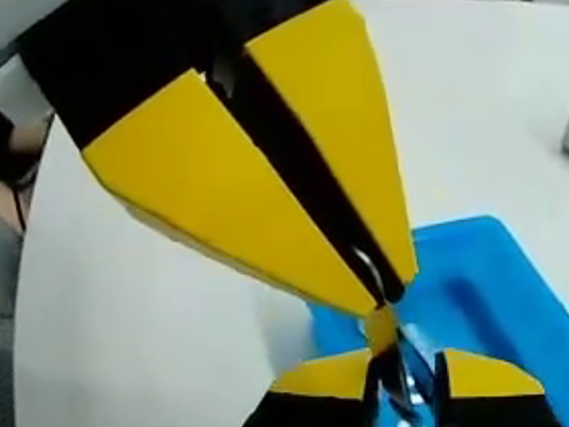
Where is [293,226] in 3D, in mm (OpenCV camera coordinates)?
(1, 2, 65)

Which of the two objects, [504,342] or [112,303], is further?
[112,303]

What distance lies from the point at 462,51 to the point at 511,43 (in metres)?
0.119

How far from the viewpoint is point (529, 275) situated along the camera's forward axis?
0.682 ft

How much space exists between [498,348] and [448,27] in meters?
0.578

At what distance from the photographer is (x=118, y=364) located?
0.233 metres

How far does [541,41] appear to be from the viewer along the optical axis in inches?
23.59

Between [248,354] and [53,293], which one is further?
[53,293]

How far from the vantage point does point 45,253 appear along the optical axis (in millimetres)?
292

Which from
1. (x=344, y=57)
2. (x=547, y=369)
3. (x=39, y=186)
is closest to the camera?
(x=344, y=57)

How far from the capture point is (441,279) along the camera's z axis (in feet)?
0.849

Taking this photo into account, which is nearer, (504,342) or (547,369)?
(547,369)

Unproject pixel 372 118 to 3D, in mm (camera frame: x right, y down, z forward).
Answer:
(14, -15, 67)

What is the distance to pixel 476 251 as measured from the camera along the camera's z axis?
24.4cm

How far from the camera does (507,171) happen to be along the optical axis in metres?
0.348

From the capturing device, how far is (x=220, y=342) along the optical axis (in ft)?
0.806

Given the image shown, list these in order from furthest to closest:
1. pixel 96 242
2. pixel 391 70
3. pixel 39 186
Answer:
pixel 391 70 → pixel 39 186 → pixel 96 242

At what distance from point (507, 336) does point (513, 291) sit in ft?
0.094

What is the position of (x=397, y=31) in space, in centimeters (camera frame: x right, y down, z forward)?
(16.5, -27.7, 59.5)

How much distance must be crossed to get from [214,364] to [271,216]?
0.641ft

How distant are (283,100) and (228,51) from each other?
0.013m

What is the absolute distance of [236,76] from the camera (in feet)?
0.228

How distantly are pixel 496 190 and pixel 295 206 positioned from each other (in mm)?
318
